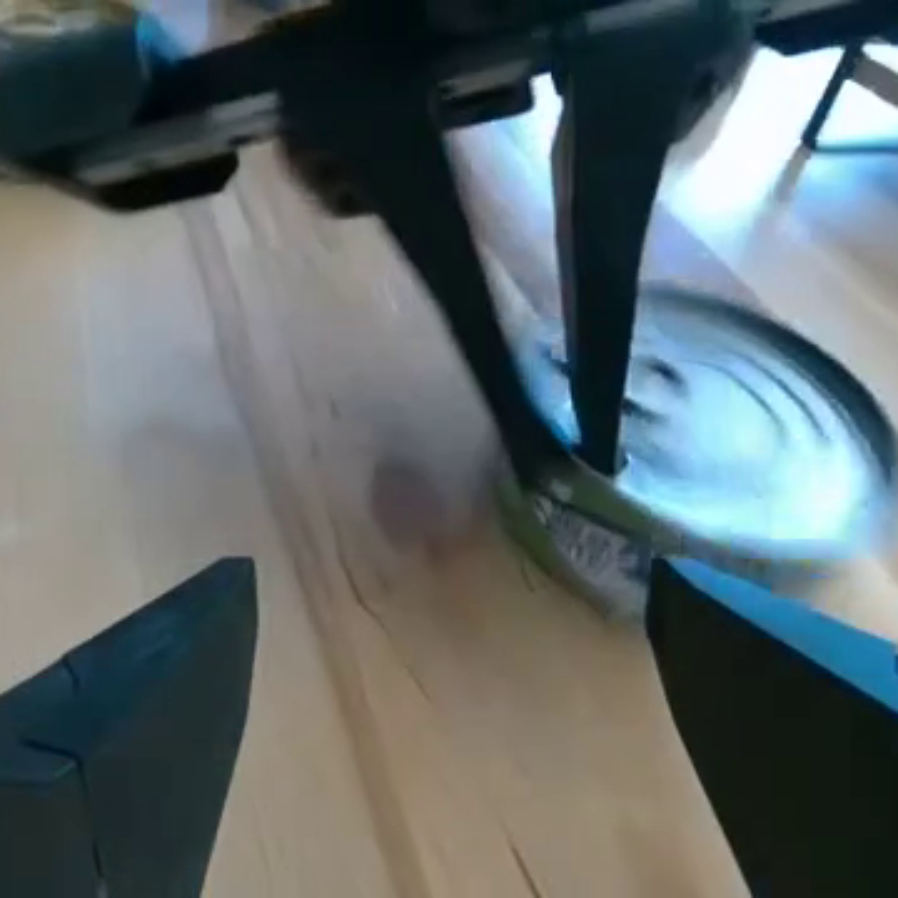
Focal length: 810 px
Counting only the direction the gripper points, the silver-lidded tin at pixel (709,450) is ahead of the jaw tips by 2.7 inches.
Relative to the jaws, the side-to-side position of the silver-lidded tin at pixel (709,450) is 2.3 inches right.
